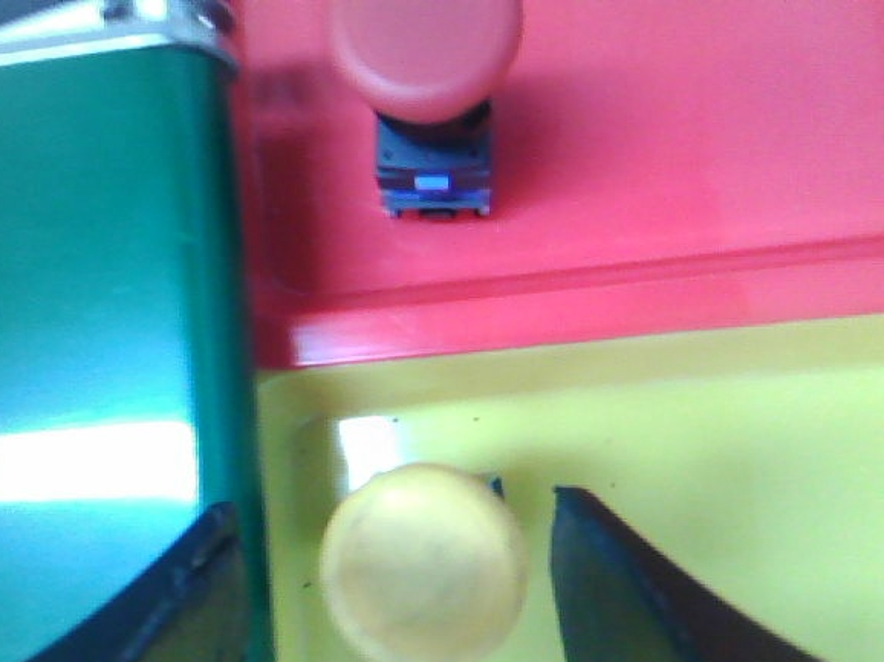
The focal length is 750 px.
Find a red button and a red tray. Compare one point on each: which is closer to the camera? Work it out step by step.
Red button: pixel (422, 60), depth ≈ 14.7 cm
Red tray: pixel (689, 152), depth ≈ 22.0 cm
Compare the depths: 14.7 < 22.0
Closer: red button
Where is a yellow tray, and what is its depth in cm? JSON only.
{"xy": [733, 442], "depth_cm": 21.2}
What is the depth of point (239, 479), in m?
0.155
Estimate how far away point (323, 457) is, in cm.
22.0
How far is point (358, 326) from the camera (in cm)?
19.1
